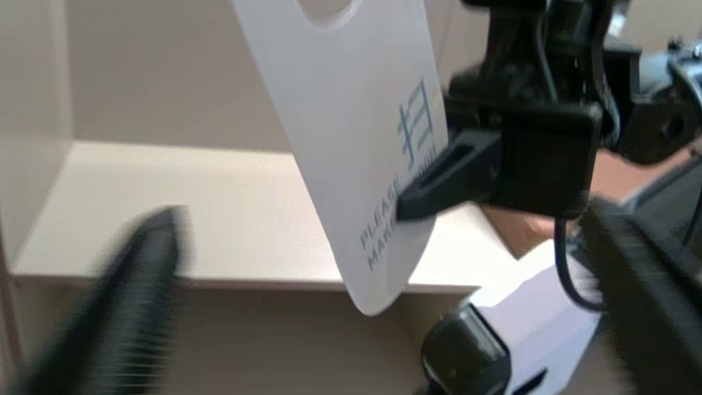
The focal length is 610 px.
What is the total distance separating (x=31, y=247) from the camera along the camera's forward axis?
0.831 meters

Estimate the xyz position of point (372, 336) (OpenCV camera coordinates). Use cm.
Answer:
(4.4, 29.7, 130.1)

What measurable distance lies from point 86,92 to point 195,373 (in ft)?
1.798

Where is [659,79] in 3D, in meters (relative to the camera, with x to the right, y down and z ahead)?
(0.170, -0.065, 0.349)

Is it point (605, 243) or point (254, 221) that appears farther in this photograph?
point (254, 221)

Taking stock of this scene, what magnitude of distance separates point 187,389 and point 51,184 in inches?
16.90

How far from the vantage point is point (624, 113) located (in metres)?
0.341

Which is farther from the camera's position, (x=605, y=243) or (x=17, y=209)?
(x=17, y=209)

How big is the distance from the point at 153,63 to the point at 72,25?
0.141 metres

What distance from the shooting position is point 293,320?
1309 mm

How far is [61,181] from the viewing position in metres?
0.990

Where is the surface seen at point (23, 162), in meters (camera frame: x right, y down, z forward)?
(-0.450, -0.049, 0.823)

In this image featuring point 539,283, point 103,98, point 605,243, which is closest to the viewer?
point 605,243

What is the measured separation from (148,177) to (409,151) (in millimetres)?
883

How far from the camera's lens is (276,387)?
113.8 centimetres

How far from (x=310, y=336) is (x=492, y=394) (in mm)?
879

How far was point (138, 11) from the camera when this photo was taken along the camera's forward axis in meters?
1.037

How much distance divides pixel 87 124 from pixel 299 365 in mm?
608

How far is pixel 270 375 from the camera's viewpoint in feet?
3.800

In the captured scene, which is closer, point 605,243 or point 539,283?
point 605,243

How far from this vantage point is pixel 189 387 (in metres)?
1.084

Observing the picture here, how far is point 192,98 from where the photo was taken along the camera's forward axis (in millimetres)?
1129

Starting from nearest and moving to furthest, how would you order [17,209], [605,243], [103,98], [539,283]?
[605,243]
[539,283]
[17,209]
[103,98]
